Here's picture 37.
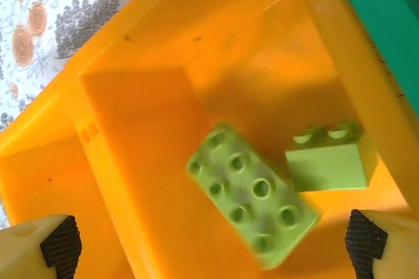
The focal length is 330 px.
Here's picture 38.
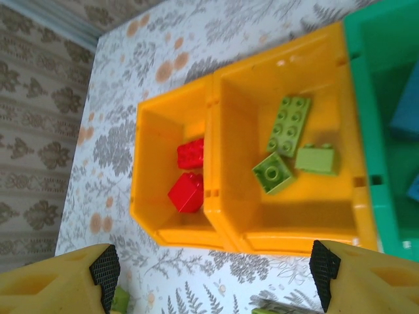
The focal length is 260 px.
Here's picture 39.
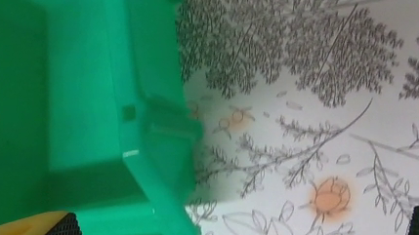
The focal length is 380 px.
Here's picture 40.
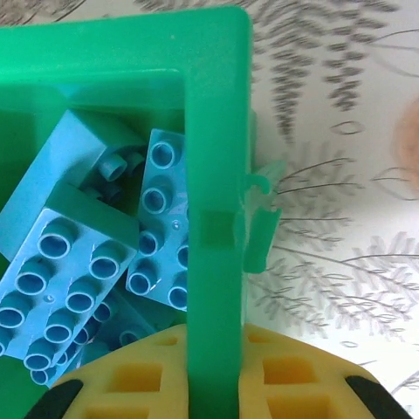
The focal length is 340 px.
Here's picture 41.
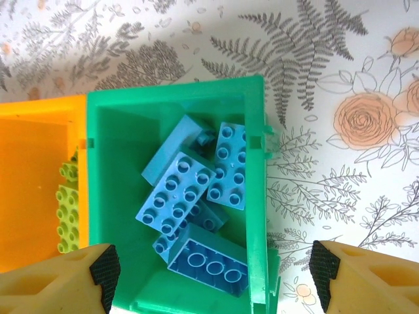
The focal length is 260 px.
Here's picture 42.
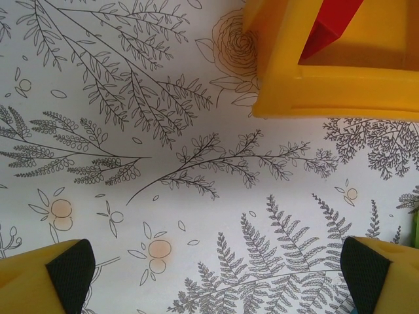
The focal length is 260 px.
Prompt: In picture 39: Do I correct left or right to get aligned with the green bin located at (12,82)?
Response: Left

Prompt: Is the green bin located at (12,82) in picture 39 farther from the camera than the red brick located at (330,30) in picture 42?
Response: Yep

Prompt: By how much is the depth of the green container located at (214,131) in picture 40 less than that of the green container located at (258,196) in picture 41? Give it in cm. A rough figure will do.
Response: 8 centimetres

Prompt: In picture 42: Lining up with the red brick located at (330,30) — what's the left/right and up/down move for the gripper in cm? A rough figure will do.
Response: 5 centimetres right; 7 centimetres up

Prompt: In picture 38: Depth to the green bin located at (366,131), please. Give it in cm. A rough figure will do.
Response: 16 centimetres

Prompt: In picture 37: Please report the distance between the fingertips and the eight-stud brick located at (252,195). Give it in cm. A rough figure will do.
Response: 6 centimetres

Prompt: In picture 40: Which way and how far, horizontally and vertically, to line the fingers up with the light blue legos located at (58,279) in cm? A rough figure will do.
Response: 5 centimetres left; 1 centimetre up

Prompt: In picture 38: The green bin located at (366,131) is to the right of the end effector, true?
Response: Yep

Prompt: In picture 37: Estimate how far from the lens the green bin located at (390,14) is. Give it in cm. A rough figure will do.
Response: 8 centimetres

